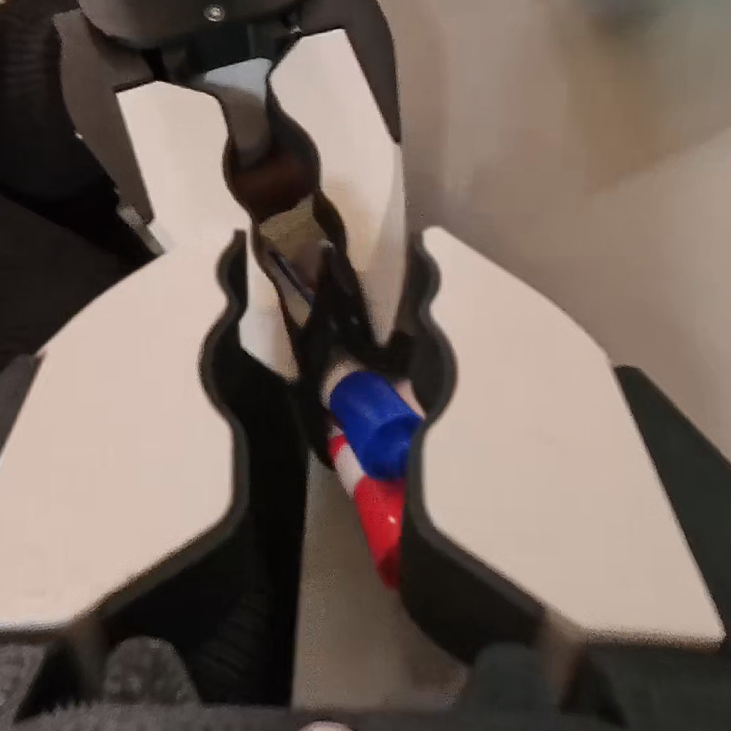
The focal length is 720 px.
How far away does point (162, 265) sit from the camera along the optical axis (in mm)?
112

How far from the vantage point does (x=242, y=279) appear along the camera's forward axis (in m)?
0.121

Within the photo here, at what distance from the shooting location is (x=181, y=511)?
0.247ft

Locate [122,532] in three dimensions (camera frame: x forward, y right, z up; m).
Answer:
(0.073, -0.025, -0.016)

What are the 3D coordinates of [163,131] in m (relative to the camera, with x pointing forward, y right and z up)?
(0.186, -0.056, 0.065)

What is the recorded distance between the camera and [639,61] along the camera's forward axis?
216 millimetres

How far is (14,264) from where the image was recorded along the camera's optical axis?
32.6 cm

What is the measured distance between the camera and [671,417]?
9.1cm

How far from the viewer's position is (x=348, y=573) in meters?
0.200

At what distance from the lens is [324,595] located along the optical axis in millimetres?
202

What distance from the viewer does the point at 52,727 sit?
5.5 centimetres
